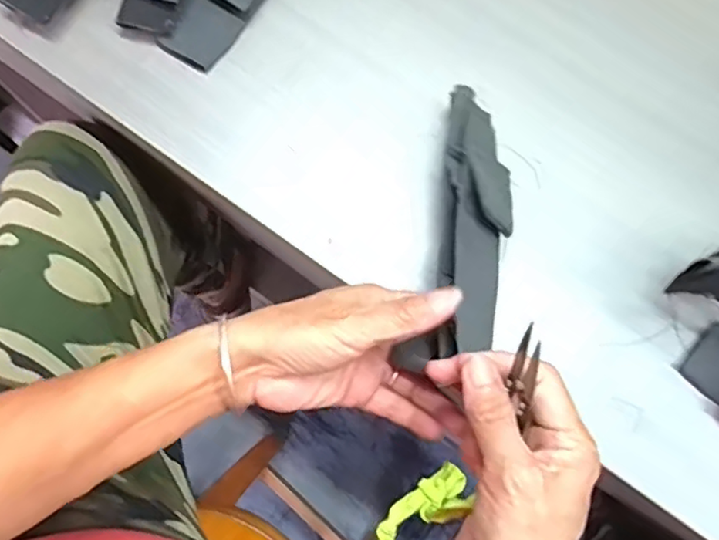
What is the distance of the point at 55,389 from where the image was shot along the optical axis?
309mm

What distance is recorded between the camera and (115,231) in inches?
18.16

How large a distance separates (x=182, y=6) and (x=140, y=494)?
0.34 meters

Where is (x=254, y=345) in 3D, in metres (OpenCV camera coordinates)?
(-0.054, 0.039, 0.317)

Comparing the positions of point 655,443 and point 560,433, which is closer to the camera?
point 560,433

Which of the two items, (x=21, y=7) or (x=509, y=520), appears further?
(x=21, y=7)

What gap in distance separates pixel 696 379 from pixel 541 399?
15.4 cm

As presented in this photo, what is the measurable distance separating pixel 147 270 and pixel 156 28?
181mm

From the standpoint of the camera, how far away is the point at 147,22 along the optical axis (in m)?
0.43

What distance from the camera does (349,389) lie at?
0.36 meters

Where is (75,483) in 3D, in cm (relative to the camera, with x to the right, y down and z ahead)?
(-14.6, 10.9, 31.4)

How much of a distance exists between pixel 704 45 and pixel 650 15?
46mm

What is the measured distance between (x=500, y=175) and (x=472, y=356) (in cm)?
14.4

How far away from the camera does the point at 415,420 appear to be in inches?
14.24

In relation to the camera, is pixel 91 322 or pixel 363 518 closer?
pixel 91 322

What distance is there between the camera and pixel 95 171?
46.3cm

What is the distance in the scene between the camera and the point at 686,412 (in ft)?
1.47

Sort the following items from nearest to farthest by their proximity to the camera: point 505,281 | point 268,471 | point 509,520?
point 509,520, point 505,281, point 268,471

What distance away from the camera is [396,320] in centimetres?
31.8

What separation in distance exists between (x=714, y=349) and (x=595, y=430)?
0.13m

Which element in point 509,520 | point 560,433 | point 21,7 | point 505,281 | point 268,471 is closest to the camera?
point 509,520

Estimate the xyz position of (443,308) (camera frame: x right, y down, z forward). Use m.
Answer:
(0.044, 0.020, 0.321)

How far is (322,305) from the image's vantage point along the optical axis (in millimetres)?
327
